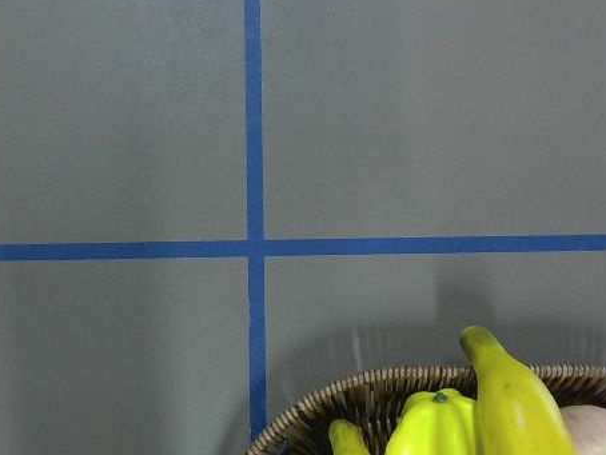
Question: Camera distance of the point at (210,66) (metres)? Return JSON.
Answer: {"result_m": 0.402}

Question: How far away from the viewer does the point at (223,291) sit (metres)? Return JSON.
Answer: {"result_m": 0.389}

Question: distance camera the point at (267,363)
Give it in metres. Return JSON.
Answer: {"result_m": 0.387}

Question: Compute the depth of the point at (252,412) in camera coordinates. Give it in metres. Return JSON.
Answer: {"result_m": 0.382}

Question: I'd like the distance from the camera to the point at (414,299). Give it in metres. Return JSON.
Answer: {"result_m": 0.400}

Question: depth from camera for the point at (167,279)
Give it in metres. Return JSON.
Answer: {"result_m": 0.386}

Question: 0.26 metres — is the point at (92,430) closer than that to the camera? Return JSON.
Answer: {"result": false}

